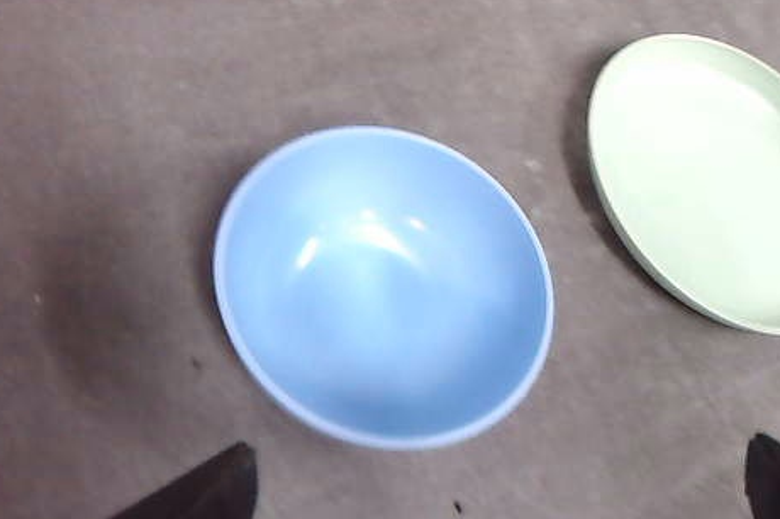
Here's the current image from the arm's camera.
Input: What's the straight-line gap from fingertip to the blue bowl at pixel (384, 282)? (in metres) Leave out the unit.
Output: 0.238
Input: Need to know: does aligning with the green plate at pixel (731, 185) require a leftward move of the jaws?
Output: No
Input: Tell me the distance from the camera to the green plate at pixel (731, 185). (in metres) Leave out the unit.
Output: 0.482
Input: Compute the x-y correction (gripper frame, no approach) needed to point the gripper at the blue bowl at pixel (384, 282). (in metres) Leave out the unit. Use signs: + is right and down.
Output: [-0.056, 0.055]
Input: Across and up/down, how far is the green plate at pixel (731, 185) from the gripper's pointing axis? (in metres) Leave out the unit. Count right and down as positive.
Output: [0.141, 0.045]
